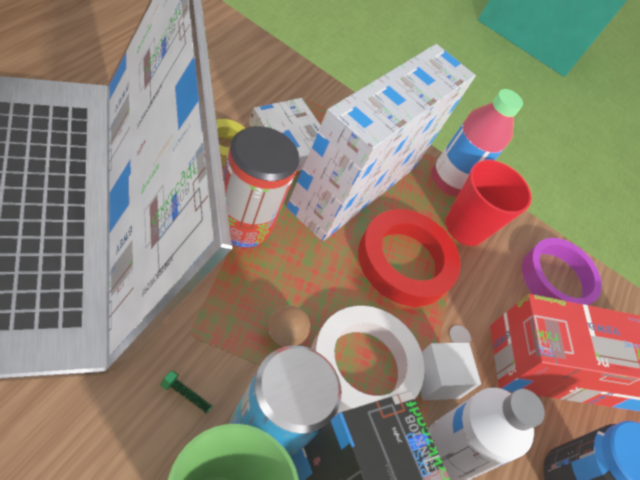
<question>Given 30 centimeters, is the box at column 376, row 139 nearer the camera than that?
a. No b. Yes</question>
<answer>a</answer>
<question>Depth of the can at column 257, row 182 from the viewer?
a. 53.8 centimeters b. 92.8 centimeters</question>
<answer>a</answer>
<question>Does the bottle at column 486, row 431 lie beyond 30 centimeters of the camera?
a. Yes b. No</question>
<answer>a</answer>
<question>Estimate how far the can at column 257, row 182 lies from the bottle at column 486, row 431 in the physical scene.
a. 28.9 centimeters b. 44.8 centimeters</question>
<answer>a</answer>
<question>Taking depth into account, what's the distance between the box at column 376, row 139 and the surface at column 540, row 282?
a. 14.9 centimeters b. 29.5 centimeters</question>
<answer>b</answer>
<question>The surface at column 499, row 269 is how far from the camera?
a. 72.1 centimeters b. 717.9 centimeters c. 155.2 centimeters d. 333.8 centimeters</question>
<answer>a</answer>
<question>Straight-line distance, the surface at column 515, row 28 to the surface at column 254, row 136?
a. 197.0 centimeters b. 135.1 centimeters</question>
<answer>a</answer>
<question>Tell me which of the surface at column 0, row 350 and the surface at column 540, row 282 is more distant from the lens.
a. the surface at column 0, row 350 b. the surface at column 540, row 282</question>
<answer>b</answer>
